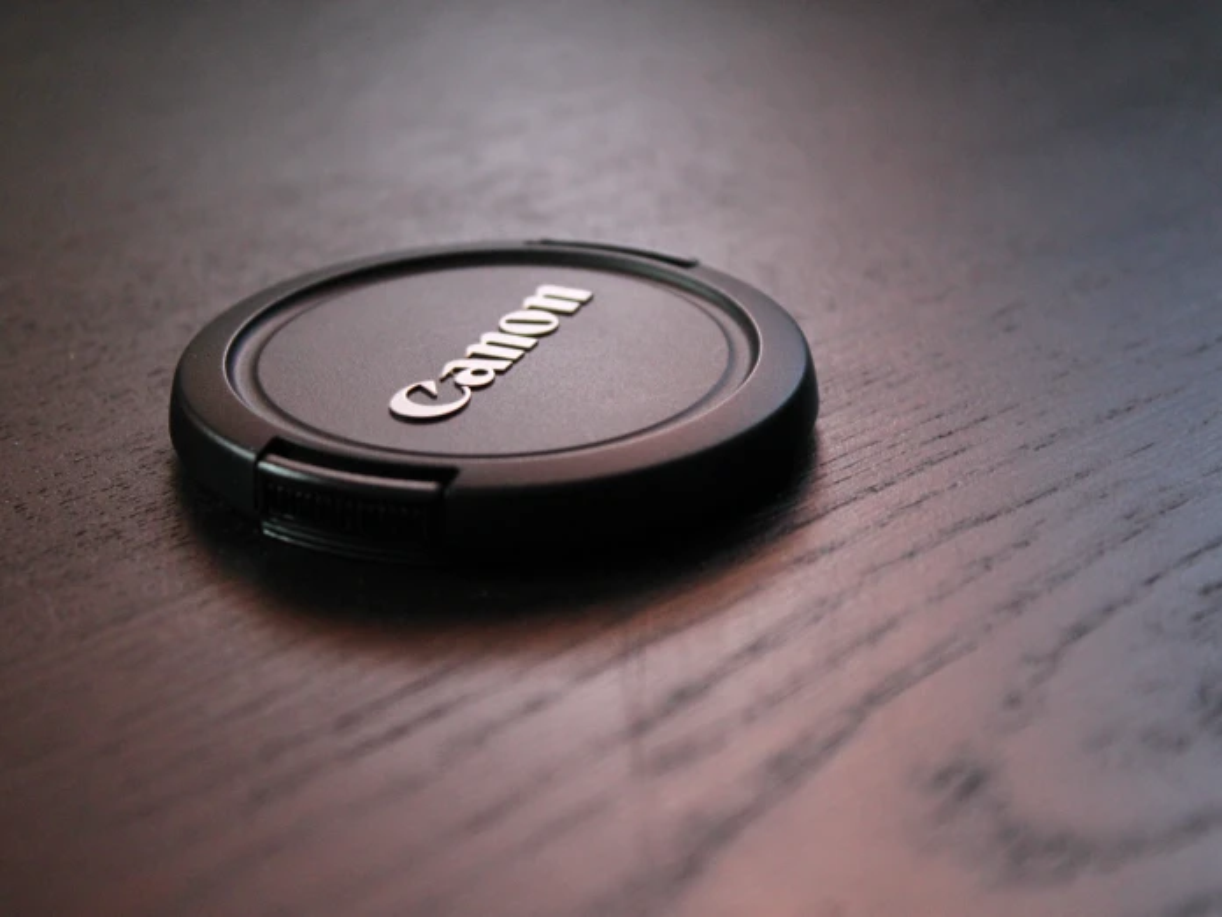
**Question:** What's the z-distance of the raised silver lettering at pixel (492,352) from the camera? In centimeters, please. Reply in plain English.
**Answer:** Roughly 20.8 cm from the viewpoint.

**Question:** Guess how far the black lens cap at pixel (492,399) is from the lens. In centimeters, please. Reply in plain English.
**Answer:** Roughly 19.9 cm from the viewpoint.

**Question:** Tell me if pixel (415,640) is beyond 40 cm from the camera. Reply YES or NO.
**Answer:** NO

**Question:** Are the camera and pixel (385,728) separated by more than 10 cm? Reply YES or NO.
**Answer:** YES

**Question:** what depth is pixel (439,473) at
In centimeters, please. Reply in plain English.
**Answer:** Looks like 18.5 cm.

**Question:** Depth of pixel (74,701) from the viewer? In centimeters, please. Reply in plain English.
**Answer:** Roughly 17.3 cm from the viewpoint.

